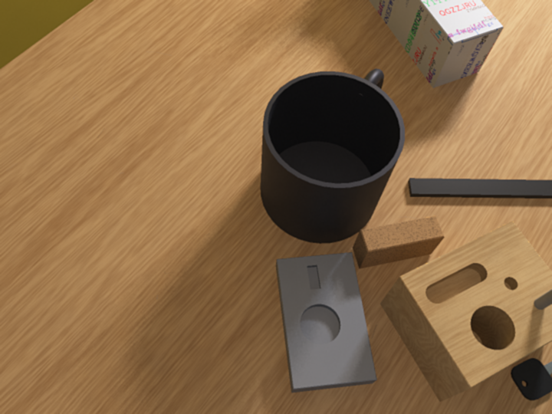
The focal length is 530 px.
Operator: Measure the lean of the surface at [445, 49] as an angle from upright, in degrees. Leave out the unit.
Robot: 0
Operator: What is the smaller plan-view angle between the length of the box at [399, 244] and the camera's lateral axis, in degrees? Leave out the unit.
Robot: 13
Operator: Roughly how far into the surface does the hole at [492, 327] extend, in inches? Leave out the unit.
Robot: 1.9
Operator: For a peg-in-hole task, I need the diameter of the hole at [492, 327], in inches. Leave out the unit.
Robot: 1.0
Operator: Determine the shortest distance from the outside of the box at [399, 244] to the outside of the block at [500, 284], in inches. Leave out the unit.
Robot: 0.6
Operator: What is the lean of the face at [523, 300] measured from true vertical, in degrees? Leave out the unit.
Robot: 90
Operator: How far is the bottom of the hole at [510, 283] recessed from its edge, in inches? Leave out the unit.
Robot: 0.4
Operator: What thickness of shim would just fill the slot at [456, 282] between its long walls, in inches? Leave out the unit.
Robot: 0.5
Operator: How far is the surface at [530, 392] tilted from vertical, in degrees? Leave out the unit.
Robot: 90
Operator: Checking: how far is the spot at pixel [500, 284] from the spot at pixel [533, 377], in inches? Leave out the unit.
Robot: 3.0
